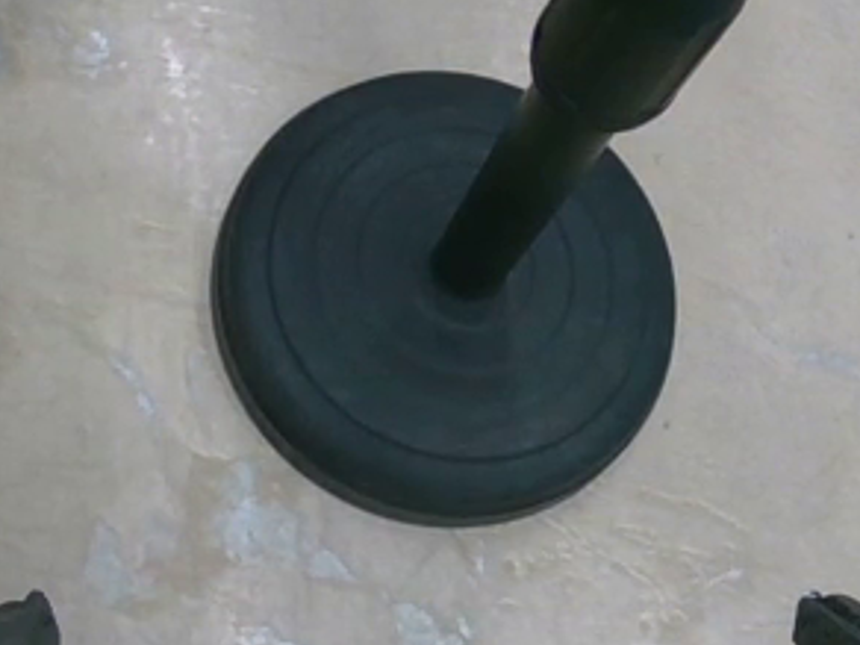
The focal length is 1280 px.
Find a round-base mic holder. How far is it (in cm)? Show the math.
Position in the image: (452, 404)
Opposite edges: (249, 173), (635, 433)
Apparent size = √((635 − 249)² + (433 − 173)²) = 465 px
Physical size ≈ 10.7 cm
Depth = focal length × physical size ÷ apparent size = 1280 × 10.7 ÷ 465 = 29.5 cm
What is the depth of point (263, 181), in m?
0.294
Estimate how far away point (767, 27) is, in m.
0.355
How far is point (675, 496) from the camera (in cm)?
30.4
